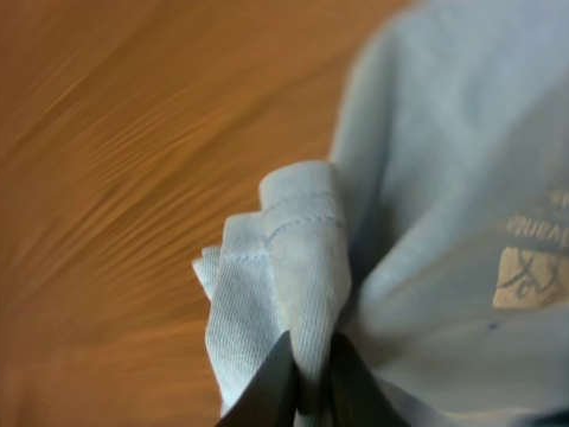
The camera's distance to the surface at <96, 57> comes out to 12.7 inches.
The camera's distance to the surface at <473, 295> comes out to 6.6 inches.
The camera's distance to the surface at <550, 148> comes out to 6.0 inches.
The camera's distance to the surface at <475, 196> comes out to 6.5 inches.
